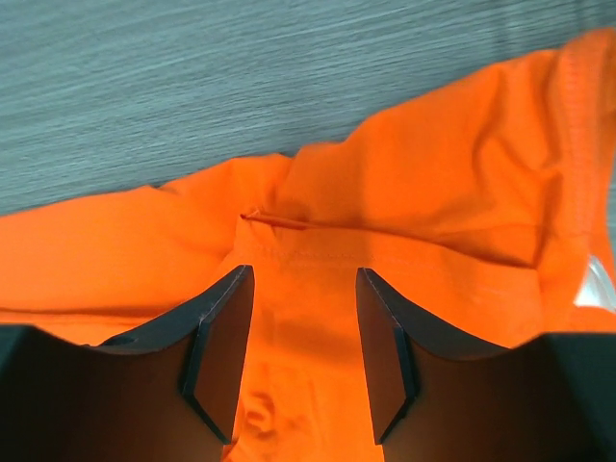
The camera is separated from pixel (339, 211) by 18.5 cm.
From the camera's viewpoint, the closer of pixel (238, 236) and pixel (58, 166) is pixel (238, 236).
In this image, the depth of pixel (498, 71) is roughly 16.5 cm.
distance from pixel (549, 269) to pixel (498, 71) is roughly 9.1 cm
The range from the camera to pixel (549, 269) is 16.8 cm.
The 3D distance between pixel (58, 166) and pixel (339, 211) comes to 17.8 cm.
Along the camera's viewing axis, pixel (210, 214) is 20.7 cm out.
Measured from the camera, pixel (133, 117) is 21.8 cm away.
